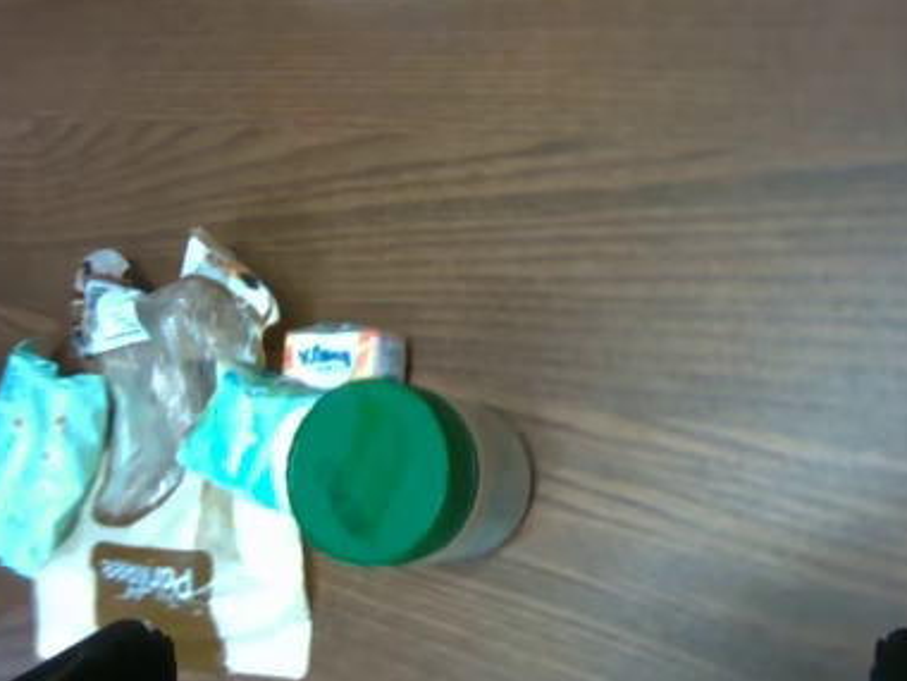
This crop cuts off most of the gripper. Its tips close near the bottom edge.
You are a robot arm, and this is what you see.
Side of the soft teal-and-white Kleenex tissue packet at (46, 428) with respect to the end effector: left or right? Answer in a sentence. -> Compared with the jaws, the soft teal-and-white Kleenex tissue packet at (46, 428) is off to the left.
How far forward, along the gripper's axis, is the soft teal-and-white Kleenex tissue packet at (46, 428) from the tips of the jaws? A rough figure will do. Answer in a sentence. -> Along where the gripper points, the separation between its tips and the soft teal-and-white Kleenex tissue packet at (46, 428) is 11in.
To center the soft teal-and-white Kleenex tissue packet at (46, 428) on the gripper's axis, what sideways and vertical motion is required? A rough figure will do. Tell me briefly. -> It's 10in left and 5in down.
